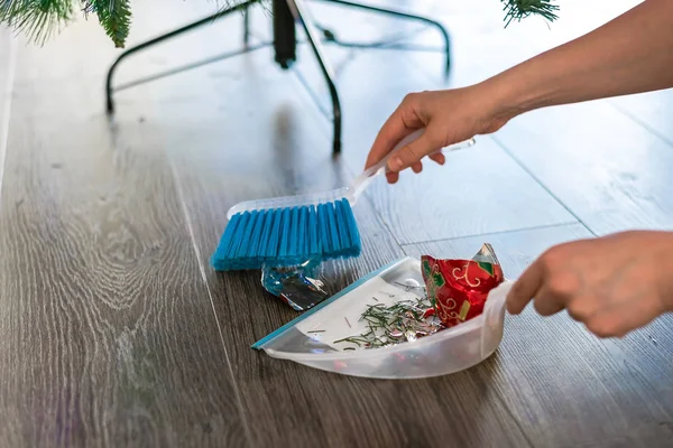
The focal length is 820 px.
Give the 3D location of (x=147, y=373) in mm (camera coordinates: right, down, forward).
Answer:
(-184, 145, 798)

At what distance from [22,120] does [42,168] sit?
21 cm

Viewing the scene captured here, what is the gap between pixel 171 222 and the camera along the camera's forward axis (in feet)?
3.55

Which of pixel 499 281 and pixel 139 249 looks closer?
pixel 499 281

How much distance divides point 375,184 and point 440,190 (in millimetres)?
93

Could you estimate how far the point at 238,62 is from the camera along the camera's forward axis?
164 cm

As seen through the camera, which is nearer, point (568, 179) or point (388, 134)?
point (388, 134)

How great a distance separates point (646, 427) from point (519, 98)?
34 centimetres

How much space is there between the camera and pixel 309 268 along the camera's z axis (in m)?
0.94

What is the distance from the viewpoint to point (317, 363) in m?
0.80

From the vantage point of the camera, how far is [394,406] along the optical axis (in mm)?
757

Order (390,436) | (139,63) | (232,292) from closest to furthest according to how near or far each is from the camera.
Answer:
(390,436)
(232,292)
(139,63)

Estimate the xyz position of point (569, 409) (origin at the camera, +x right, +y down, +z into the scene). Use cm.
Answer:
(21, 17, 75)

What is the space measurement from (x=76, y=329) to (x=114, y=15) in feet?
1.17

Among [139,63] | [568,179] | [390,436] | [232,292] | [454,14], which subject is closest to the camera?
[390,436]

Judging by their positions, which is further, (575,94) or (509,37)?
(509,37)

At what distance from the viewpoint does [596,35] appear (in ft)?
2.63

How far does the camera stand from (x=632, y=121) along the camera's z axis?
1.39 metres

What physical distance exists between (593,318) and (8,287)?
648mm

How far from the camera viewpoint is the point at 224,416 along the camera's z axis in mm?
744

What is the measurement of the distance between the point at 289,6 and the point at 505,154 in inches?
17.2

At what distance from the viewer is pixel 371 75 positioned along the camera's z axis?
1570 millimetres

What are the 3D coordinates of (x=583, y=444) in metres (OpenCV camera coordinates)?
(0.22, 0.19, 0.72)
